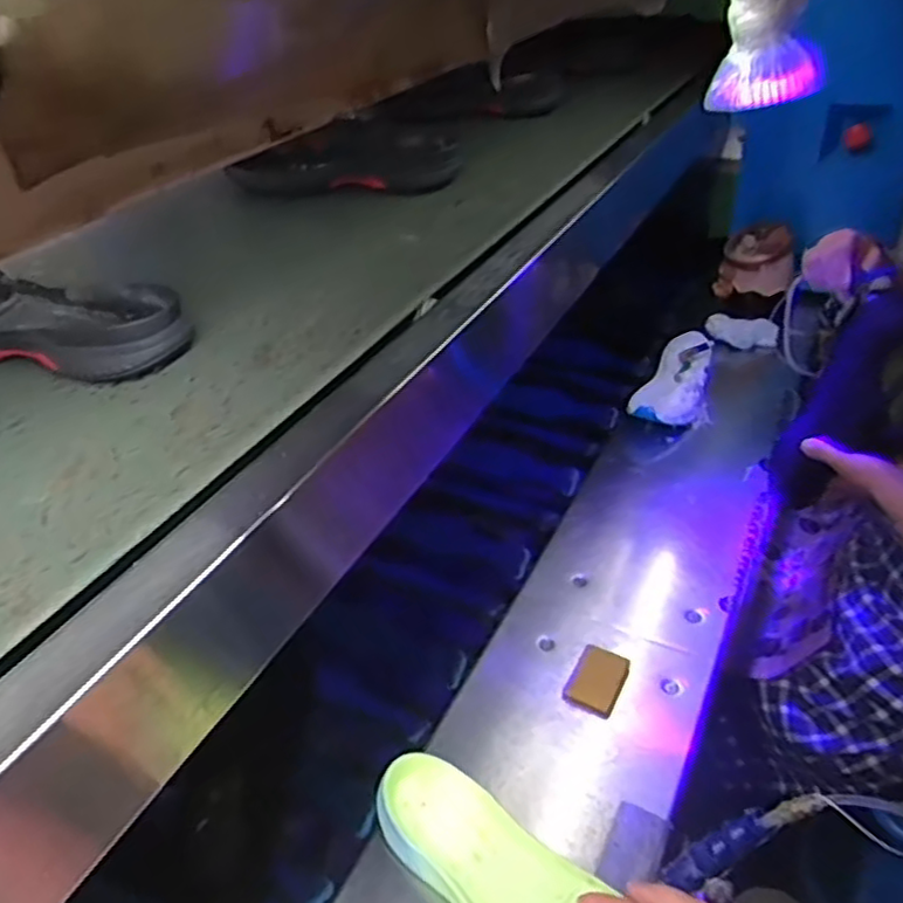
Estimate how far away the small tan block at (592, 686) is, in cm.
82.5
